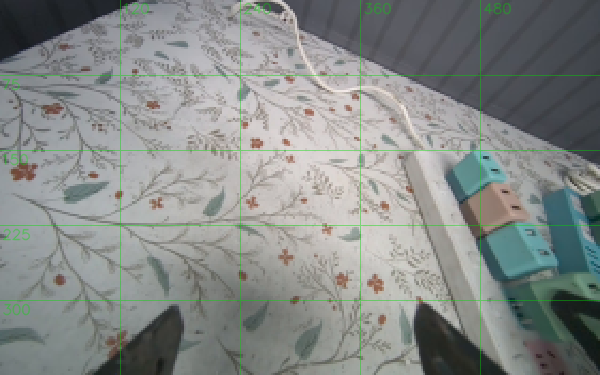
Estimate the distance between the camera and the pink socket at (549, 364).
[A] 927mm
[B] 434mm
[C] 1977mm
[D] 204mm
D
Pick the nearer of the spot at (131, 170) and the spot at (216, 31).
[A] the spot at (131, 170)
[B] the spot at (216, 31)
A
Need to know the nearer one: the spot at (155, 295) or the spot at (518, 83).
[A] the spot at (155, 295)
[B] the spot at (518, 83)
A
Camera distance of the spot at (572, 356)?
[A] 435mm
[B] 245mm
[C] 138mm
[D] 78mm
B
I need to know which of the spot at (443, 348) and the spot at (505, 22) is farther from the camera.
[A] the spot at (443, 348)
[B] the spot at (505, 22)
B
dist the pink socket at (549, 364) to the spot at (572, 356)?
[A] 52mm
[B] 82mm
B
